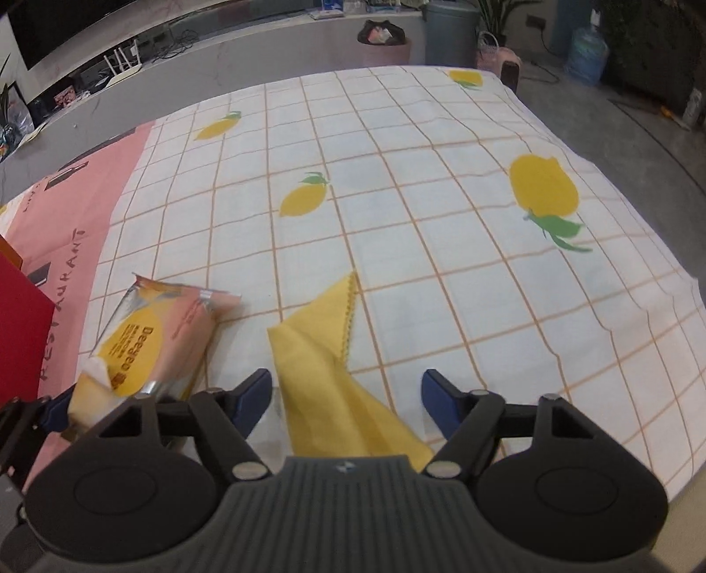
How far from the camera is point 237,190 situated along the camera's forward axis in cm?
25.0

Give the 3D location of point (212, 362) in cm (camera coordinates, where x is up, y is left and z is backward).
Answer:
(-3.8, 7.7, -17.3)

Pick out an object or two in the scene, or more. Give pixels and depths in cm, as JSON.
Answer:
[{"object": "yellow cloth", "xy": [340, 379], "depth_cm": 15.8}, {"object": "checked lemon tablecloth", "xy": [397, 199], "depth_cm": 23.0}]

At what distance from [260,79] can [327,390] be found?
152.7 centimetres

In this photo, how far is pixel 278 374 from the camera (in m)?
0.16

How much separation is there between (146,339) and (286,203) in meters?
0.14

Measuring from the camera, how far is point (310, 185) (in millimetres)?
244

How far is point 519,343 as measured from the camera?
165 mm

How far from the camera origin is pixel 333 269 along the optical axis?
0.20 metres

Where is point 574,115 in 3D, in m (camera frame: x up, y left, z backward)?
(0.831, -1.043, -1.090)

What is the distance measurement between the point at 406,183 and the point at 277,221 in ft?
0.33

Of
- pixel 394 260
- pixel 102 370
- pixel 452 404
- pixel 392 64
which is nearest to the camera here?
pixel 452 404

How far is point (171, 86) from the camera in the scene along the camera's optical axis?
3.662 ft

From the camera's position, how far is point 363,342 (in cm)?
17.3

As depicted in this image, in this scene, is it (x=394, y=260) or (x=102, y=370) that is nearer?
(x=102, y=370)

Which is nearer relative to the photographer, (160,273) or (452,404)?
(452,404)

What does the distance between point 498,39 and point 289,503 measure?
191.5cm

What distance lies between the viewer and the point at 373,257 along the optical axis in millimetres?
203
